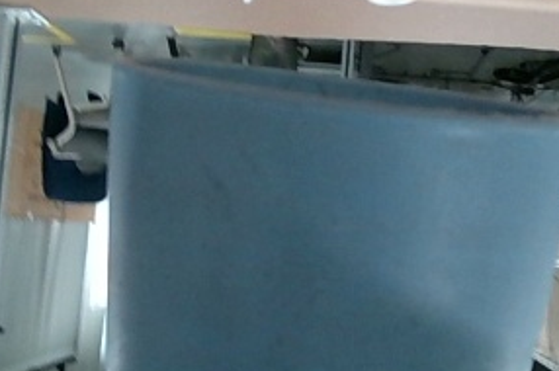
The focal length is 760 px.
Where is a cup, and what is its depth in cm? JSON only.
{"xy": [335, 336], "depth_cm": 10.0}
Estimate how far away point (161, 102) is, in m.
0.097
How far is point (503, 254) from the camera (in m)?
0.103
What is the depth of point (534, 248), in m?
0.106
